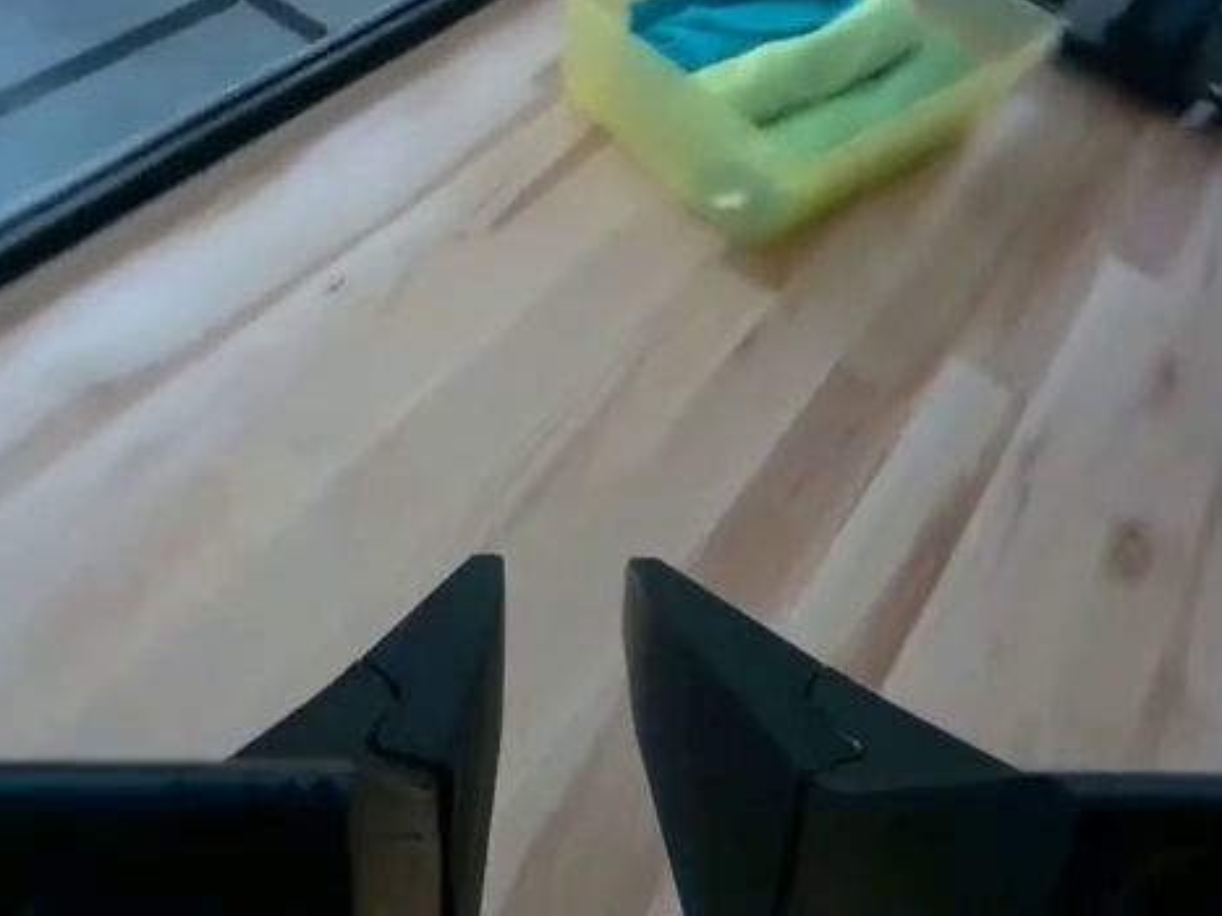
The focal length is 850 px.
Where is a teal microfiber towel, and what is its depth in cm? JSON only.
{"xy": [699, 24], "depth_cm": 48.8}
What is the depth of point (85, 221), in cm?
40.9
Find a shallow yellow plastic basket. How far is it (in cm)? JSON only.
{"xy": [760, 187], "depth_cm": 42.9}
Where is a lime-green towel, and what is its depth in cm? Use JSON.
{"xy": [799, 69], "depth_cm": 46.5}
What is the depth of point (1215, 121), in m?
0.576
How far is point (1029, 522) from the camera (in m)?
0.379
